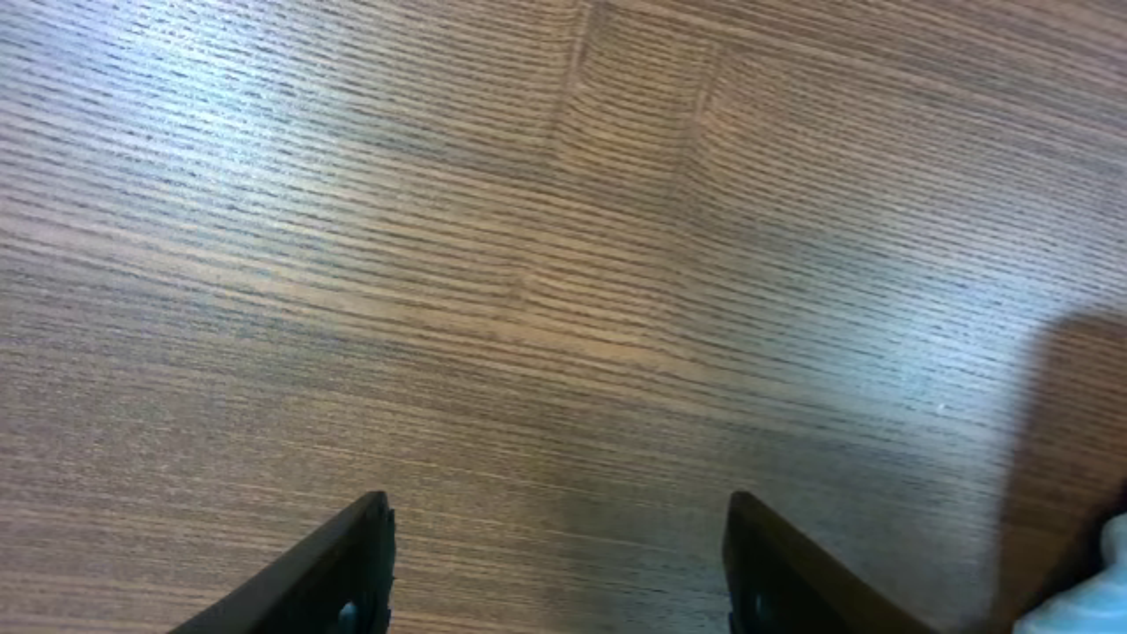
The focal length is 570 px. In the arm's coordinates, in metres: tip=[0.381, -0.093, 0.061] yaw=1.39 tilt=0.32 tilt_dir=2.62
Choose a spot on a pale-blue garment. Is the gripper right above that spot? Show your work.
Pale-blue garment: at (1089, 601)
Where the gripper would land: (535, 395)
Error right in the picture ≈ 0.188 m
Error up in the picture ≈ -0.074 m
Picture right, in the arm's axes = (cos(yaw), sin(yaw)) = (cos(1.39), sin(1.39)) = (0.180, 0.984)
Picture up, in the arm's axes = (-sin(yaw), cos(yaw)) = (-0.984, 0.180)
Move = error right × picture right + error up × picture up = 0.188 × (0.180, 0.984) + (-0.074) × (-0.984, 0.180) = (0.107, 0.172) m
New position = tip + move = (0.381, -0.093) + (0.107, 0.172) = (0.488, 0.079) m
Distance to move = √(0.107² + 0.172²) = 0.203 m
Lined up (within 0.02 m)? 0.203 ≥ 0.02, so no
